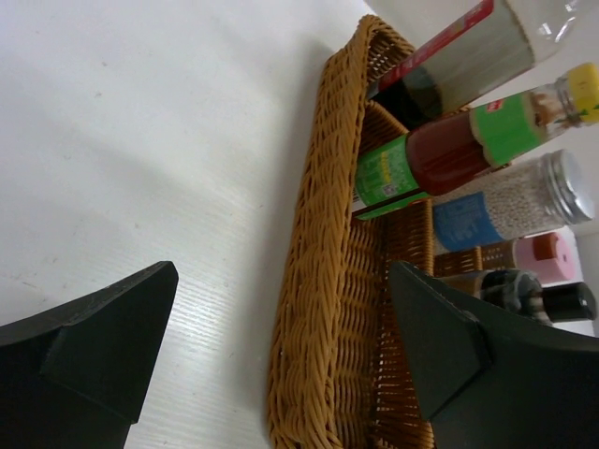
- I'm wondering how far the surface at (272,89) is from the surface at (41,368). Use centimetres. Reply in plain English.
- The straight-line distance between the surface at (41,368) and the surface at (272,89) is 29.8 centimetres.
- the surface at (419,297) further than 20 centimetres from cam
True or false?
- false
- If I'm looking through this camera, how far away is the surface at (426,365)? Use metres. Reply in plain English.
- From the lens, the surface at (426,365) is about 0.110 metres away.
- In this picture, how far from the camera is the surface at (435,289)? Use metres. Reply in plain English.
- In camera coordinates, the surface at (435,289) has a depth of 0.107 metres.
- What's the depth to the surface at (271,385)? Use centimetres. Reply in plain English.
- The surface at (271,385) has a depth from the camera of 23.5 centimetres.
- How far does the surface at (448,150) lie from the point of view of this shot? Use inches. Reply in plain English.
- The distance from the camera to the surface at (448,150) is 9.4 inches.
